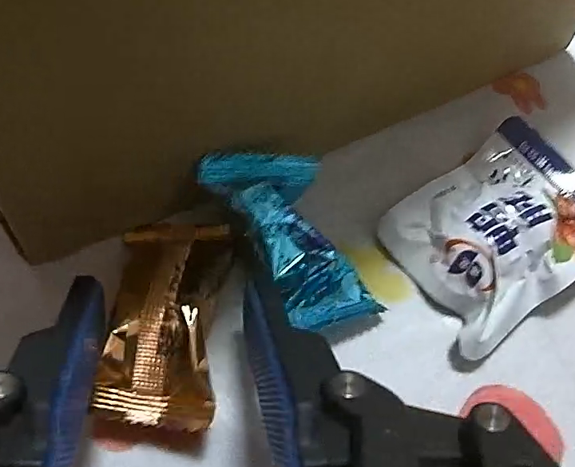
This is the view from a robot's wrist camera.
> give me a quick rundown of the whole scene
Three small shiny packets, one bronze, one teal and one white with blue print, lie on a white surface with red and yellow printed patches. A plain brownish surface, like the side of a box, fills the top behind them. Dark gripper fingers reach in from the bottom, with the bronze packet between two of them.
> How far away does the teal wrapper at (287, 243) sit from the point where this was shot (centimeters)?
13.4
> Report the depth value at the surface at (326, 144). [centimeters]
17.0
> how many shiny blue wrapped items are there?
There is one shiny blue wrapped item.
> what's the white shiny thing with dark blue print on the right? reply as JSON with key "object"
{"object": "white packet with dark blue print"}
